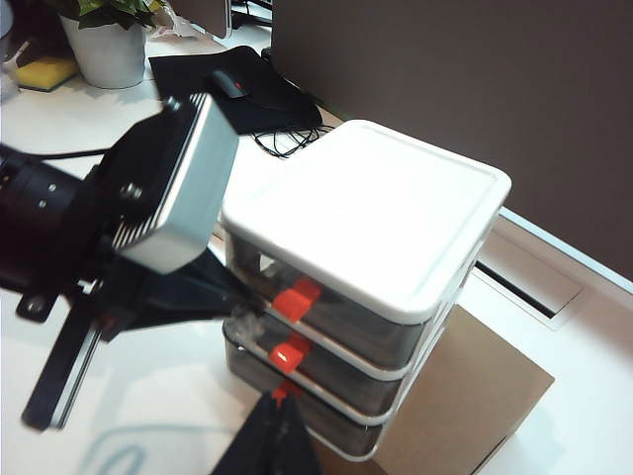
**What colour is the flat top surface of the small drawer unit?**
The top surface is white.

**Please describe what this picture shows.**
A black robotic arm or gripper is positioned beside a small set of stacked drawers on a white desk, with a potted plant, a computer mouse and a cardboard-coloured block in view.

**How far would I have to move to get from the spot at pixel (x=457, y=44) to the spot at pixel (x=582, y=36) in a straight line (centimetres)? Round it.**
~17 centimeters

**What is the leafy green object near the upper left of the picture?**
A potted plant.

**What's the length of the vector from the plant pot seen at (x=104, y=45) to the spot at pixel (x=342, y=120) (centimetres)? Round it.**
~48 centimeters

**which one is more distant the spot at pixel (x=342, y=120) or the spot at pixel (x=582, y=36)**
The spot at pixel (x=342, y=120)

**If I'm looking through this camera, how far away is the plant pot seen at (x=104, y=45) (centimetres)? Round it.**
~86 centimeters

